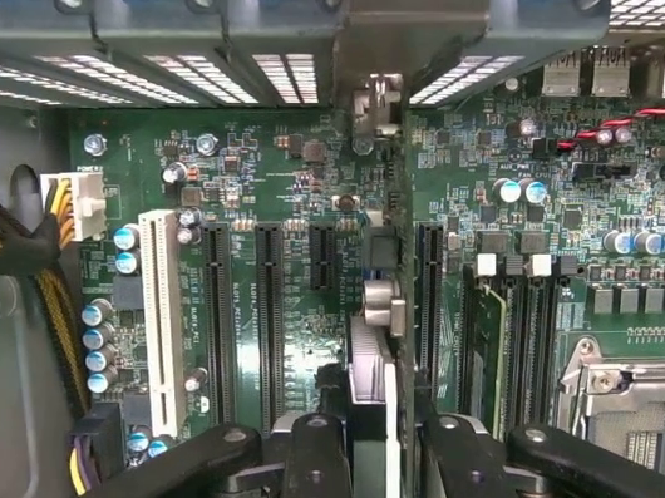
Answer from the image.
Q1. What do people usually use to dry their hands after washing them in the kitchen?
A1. A towel

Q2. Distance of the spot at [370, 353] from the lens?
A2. ~13.3 centimetres

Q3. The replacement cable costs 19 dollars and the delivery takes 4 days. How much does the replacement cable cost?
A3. The replacement cable costs 19 dollars.

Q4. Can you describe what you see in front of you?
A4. I see the inside of a computer case with a green motherboard covered in slots, capacitors and chips. My black gripper fingers reach in from the bottom around a card standing upright near the middle. A bundle of yellow and black wires runs along the left, and metal slot covers line the top.

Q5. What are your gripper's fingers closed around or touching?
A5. An upright circuit card

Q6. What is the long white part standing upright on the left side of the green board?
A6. It is a white expansion slot, labelled as a PCI slot on the board.

